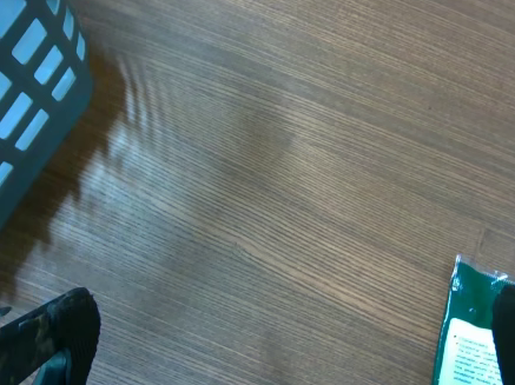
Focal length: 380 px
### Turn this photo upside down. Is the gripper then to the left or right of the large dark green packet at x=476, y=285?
right

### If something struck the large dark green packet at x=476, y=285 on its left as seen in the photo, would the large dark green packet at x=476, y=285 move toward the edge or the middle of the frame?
the edge

